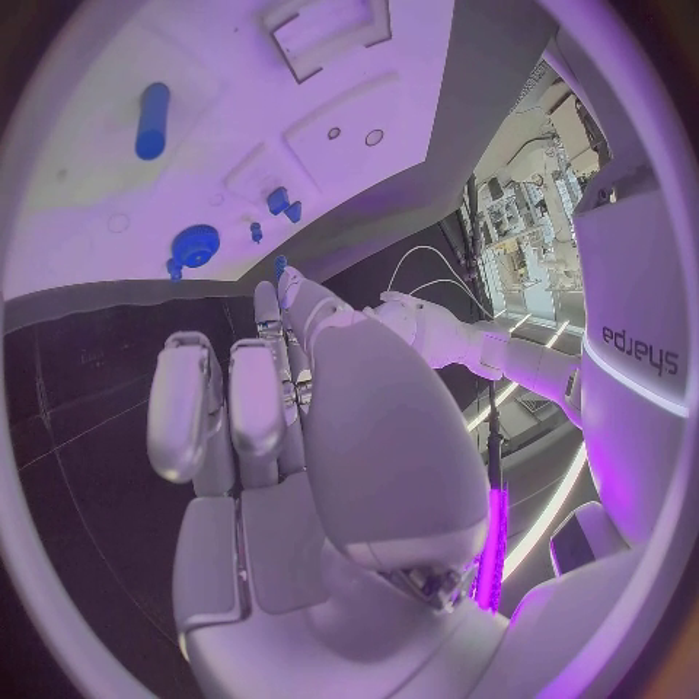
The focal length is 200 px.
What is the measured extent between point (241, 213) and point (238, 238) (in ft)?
0.17

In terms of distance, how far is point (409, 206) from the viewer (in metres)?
0.40

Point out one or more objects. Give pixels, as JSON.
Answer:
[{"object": "small blue peg", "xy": [277, 264]}]

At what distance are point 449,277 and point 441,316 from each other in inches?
16.49

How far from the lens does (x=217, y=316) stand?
0.84 meters

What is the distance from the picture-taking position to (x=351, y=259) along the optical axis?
25.88 inches

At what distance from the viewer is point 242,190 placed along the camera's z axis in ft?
0.54

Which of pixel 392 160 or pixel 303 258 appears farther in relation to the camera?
pixel 303 258

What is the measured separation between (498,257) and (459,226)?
2.93 meters

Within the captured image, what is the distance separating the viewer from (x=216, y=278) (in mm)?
312

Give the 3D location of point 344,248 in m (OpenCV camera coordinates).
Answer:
(0.005, -0.221, 0.513)

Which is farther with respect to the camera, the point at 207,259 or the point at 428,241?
the point at 428,241

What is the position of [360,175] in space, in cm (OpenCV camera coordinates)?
(2.5, -19.3, 23.2)

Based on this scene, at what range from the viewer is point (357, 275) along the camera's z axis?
726 millimetres

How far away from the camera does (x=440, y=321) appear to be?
1.117 feet

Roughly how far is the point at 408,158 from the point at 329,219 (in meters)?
0.16

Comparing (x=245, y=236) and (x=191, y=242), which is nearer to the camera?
(x=191, y=242)

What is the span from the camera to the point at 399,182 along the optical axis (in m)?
0.29
